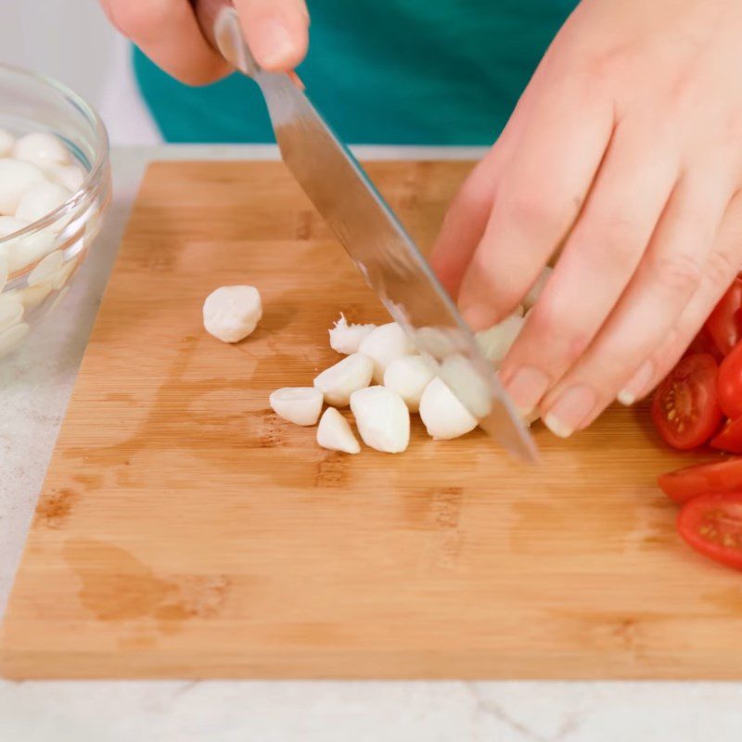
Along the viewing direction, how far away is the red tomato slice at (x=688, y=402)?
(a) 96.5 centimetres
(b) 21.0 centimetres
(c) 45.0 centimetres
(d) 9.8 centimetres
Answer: c
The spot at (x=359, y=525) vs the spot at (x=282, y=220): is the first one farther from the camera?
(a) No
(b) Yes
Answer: a
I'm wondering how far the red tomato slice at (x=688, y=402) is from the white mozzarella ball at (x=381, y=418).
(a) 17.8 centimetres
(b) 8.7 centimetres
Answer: b
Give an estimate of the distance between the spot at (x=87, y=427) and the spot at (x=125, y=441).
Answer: 1.4 centimetres
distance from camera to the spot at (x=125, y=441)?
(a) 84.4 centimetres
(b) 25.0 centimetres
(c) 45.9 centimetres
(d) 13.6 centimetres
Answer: c
